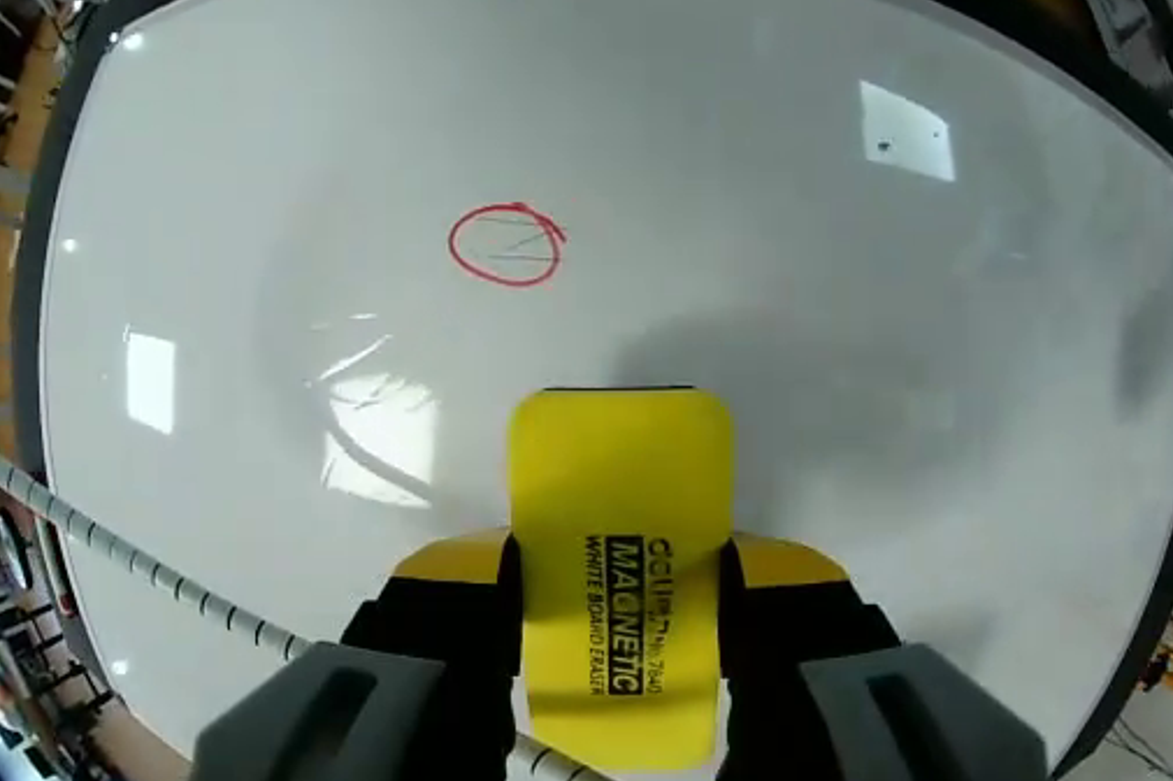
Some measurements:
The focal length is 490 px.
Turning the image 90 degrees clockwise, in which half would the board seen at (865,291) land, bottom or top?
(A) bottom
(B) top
A
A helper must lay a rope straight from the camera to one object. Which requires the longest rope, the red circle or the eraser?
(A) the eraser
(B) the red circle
B
